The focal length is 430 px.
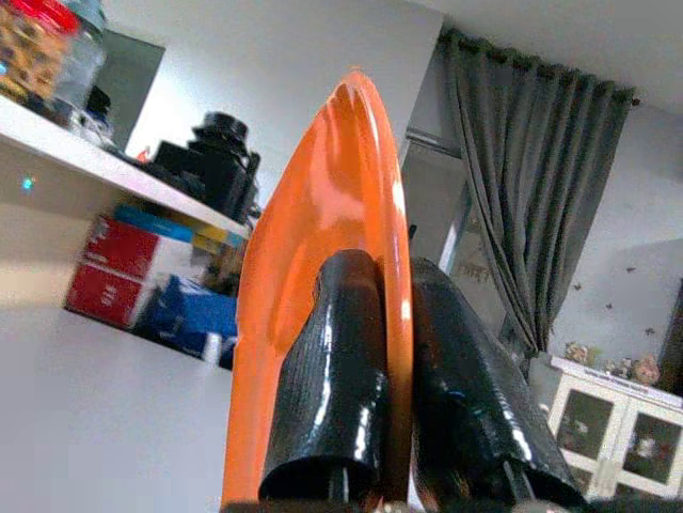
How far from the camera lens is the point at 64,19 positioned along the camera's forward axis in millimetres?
522

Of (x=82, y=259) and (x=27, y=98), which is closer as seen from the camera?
(x=27, y=98)

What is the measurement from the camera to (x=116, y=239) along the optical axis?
0.888 meters

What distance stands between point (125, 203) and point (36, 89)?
1.479 ft

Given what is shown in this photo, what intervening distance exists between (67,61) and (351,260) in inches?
24.98

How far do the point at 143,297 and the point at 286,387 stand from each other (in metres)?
0.922

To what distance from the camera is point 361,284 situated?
72 millimetres

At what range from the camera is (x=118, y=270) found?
88.1cm

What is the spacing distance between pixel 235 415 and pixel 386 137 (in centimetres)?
14.4

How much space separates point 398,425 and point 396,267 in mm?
24

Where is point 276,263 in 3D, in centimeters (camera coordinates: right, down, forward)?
(-2.8, 0.6, 18.9)

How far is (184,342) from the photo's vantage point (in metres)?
0.838

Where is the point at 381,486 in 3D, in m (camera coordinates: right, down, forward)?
(0.005, 0.033, 0.060)

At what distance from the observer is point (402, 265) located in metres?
0.070

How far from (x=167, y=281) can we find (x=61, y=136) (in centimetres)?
47.0

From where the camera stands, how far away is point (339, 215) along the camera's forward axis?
0.142m

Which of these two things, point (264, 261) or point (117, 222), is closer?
point (264, 261)

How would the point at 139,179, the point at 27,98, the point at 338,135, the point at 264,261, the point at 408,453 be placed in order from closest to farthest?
1. the point at 408,453
2. the point at 338,135
3. the point at 264,261
4. the point at 27,98
5. the point at 139,179

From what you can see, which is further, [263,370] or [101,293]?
[101,293]

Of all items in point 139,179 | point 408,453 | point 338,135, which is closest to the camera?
point 408,453

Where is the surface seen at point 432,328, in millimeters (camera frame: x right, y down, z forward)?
(14, 12, 65)

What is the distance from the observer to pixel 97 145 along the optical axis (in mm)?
623

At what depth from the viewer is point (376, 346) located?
6.2 cm
